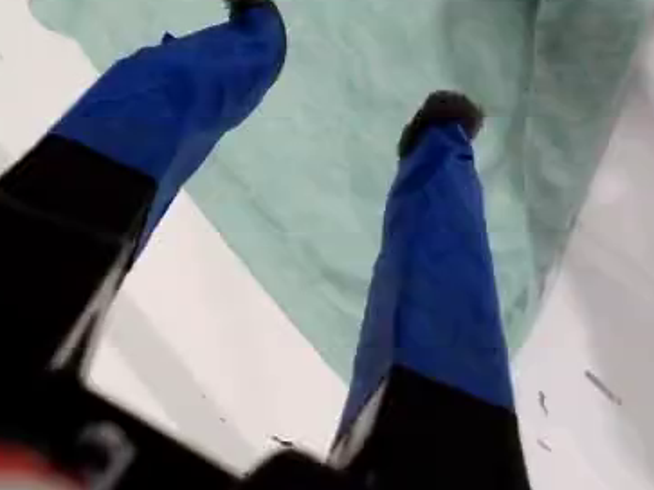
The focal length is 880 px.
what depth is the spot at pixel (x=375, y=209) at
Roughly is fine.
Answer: Approximately 35 centimeters.
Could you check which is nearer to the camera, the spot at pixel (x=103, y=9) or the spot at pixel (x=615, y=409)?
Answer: Closer: the spot at pixel (x=615, y=409)
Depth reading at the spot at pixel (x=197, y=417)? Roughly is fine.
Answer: It's about 44 centimeters away.
